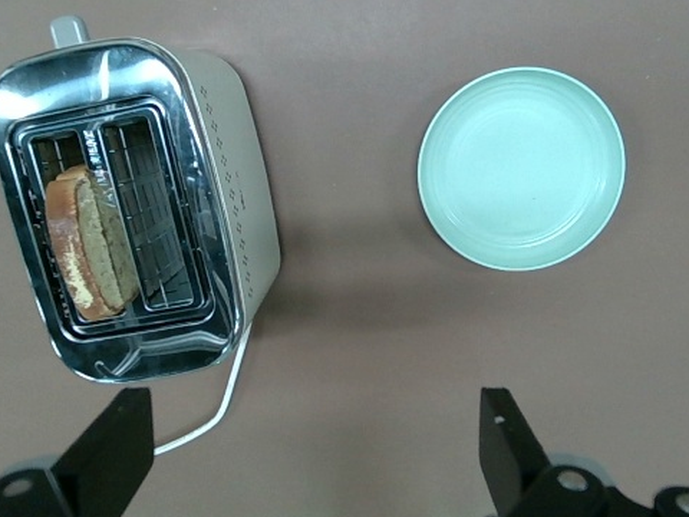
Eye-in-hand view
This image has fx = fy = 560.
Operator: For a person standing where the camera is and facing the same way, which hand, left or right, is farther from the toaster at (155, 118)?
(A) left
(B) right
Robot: B
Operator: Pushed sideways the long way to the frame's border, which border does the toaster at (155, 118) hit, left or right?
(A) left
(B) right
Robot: B
